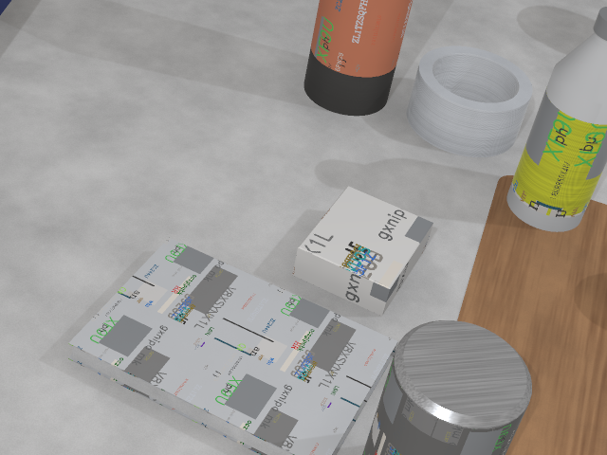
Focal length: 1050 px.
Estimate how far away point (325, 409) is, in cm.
63.6
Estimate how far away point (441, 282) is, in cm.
76.2
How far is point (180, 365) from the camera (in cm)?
64.4
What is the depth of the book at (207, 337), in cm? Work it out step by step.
Real size ≈ 17.6 cm
Opposite edges: (117, 292), (360, 413)
Apparent size = sqrt((360 - 117)^2 + (413 - 292)^2) = 271 px
Distance = focal length * real size / apparent size = 1050 * 17.6 / 271 = 68.2 cm
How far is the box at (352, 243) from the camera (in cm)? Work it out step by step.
Real size ≈ 7.5 cm
Opposite edges: (315, 226), (410, 271)
Apparent size = sqrt((410 - 315)^2 + (271 - 226)^2) = 105 px
Distance = focal length * real size / apparent size = 1050 * 7.5 / 105 = 75.0 cm
